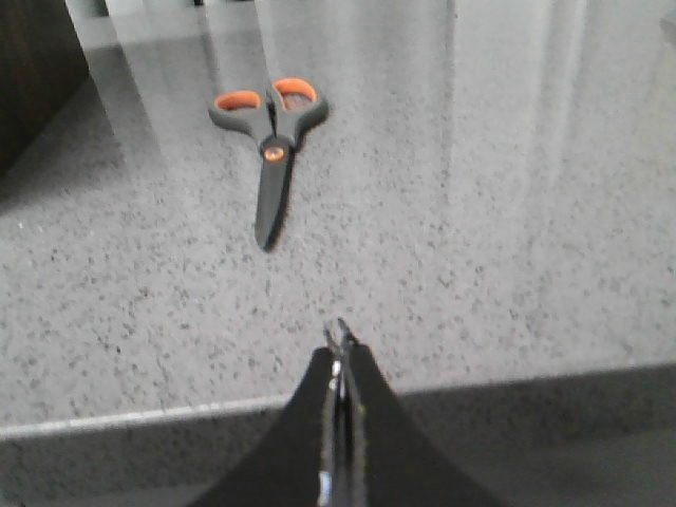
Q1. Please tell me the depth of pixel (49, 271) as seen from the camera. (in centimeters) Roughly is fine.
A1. 23 cm

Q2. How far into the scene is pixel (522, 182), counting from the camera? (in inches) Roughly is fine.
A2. 10 in

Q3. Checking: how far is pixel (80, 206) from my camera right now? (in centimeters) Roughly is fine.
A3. 28 cm

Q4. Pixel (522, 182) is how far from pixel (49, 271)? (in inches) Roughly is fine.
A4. 9 in

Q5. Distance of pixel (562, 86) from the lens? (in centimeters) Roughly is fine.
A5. 36 cm

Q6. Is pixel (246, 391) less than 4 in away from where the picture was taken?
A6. no

